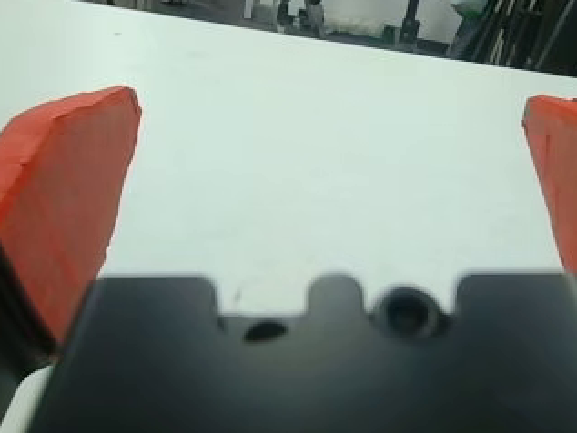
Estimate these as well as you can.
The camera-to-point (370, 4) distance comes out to 305.8 cm.
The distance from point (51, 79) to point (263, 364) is 42.5 cm.
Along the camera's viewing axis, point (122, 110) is 12.2 cm out.
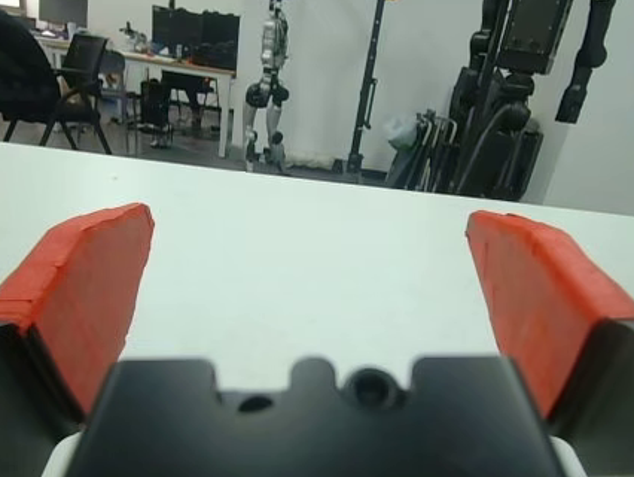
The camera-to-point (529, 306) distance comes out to 10.1 cm.
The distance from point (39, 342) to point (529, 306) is 10.0 cm.
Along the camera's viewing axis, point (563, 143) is 208.9 cm out.
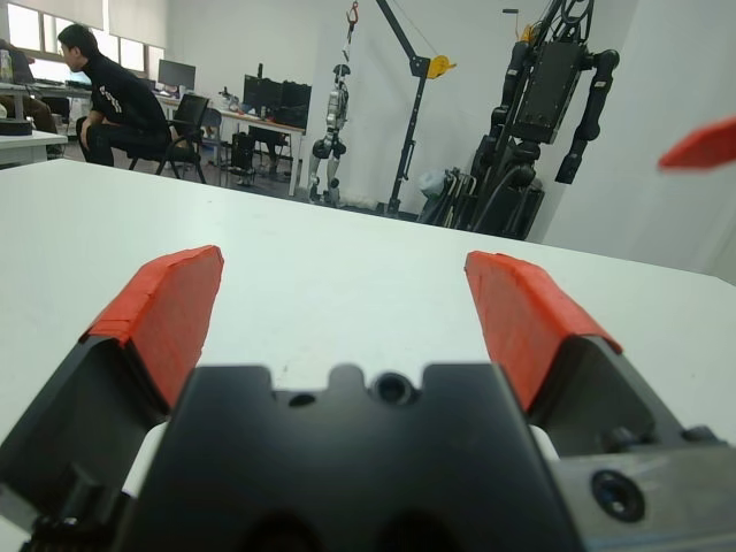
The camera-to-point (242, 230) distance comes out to 45.3 cm.
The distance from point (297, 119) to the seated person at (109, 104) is 165.2 cm.
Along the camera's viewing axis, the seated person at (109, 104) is 196.4 cm out.
